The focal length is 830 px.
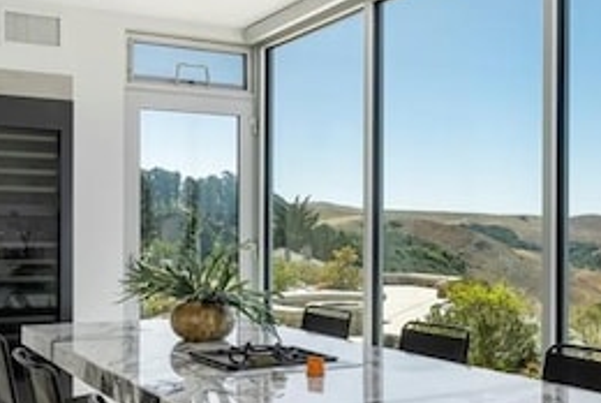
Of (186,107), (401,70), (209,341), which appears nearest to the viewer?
(209,341)

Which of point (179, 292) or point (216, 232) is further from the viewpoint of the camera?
point (216, 232)

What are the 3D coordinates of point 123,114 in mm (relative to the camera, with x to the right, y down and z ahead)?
(-1207, -585, 5660)

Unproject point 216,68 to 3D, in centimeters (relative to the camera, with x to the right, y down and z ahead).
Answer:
(-63, -98, 619)

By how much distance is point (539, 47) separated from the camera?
3.82 m

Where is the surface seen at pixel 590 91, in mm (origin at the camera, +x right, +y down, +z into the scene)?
(1231, -462, 3580)

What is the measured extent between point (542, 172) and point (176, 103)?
3028 millimetres

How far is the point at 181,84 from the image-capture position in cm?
601

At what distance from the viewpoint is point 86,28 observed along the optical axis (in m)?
5.52

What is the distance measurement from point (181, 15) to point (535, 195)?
2.99 metres

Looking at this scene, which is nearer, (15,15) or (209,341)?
(209,341)

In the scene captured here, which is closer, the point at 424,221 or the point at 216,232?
the point at 424,221

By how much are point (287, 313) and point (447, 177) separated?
1760 millimetres

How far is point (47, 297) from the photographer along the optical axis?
5318 mm

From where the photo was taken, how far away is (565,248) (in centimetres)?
362

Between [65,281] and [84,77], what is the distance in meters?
1.34

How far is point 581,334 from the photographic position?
3.54 metres

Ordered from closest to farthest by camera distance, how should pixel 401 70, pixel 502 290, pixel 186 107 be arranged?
pixel 502 290
pixel 401 70
pixel 186 107

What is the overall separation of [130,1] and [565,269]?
3244mm

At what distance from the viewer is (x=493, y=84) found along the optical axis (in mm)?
4114

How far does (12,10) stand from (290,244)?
7.79 feet

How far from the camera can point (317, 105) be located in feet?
18.6

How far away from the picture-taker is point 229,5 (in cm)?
553
